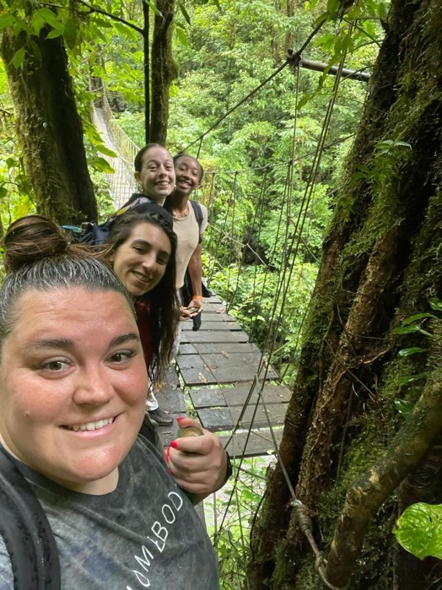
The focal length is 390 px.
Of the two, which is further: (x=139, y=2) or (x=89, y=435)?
(x=139, y=2)

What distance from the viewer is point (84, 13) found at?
121cm

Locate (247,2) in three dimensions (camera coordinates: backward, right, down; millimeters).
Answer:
(-6031, 407, -4560)

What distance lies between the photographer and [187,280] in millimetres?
2031

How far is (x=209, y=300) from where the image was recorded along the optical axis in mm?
2943

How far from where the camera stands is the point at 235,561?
1.17 metres

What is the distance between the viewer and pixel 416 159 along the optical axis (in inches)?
19.7

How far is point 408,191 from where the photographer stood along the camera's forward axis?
0.52 m

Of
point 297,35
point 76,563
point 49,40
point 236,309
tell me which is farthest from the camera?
point 297,35

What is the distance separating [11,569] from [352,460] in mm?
434

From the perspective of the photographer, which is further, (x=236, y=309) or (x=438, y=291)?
(x=236, y=309)

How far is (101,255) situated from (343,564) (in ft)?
2.01

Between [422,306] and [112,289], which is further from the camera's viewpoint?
[112,289]

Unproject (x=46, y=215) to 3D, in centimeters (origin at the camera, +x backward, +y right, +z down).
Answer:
(-150, -68, -31)

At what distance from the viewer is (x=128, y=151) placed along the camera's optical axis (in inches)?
244

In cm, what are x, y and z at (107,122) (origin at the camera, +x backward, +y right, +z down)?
(-809, -238, -361)

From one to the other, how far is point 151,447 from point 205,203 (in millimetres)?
4643

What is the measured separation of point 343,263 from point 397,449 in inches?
13.3

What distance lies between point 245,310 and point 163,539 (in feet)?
16.2

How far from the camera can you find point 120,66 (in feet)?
7.22

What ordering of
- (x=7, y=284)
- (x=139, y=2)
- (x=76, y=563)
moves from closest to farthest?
(x=76, y=563) < (x=7, y=284) < (x=139, y=2)

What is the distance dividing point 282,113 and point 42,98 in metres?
6.25

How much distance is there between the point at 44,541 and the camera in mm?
418
